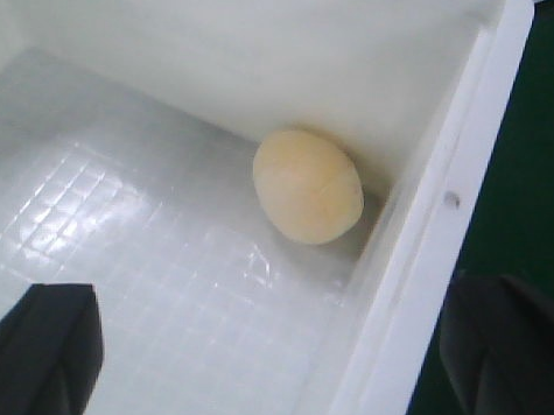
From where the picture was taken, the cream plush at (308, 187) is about 359 mm away.
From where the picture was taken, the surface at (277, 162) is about 375 mm away.
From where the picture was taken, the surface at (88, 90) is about 459 mm away.
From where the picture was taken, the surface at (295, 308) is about 389 mm away.
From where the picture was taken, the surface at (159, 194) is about 420 mm away.
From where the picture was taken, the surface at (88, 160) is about 430 mm away.
